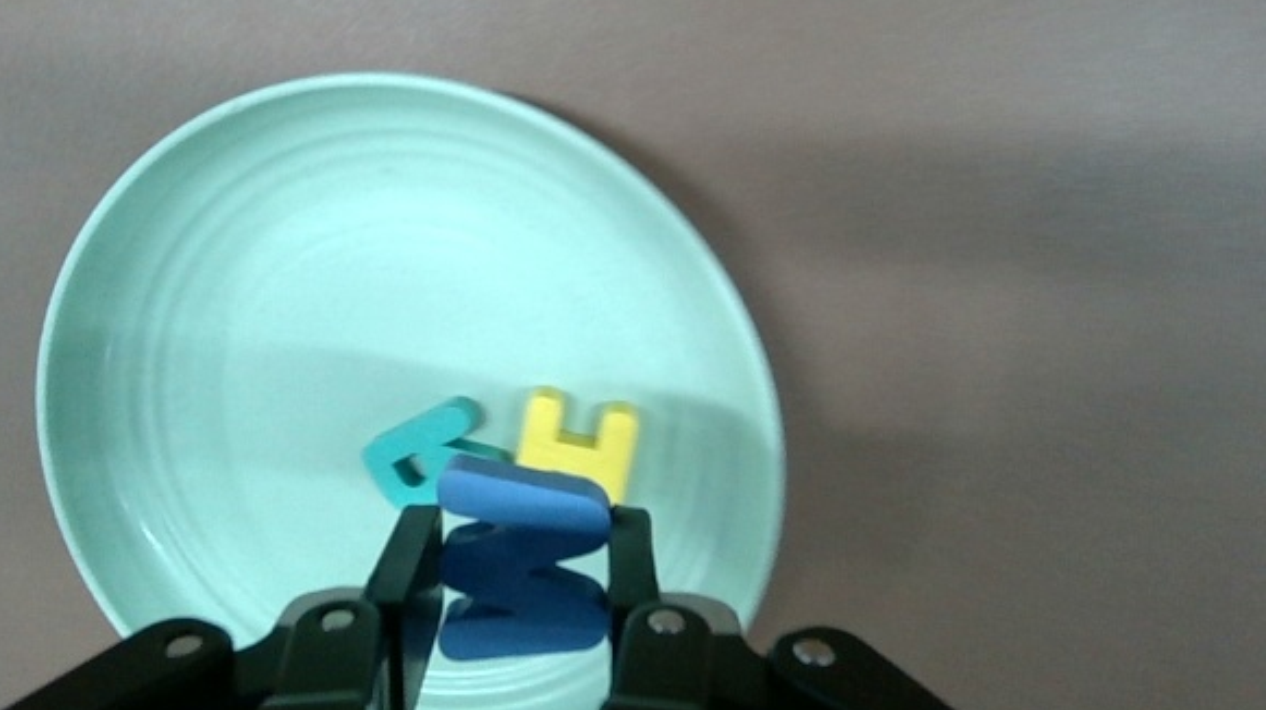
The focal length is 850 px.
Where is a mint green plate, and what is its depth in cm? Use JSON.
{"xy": [347, 251], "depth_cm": 23.2}
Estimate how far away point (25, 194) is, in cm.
24.6
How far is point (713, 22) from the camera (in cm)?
21.1
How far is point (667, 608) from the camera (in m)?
0.119
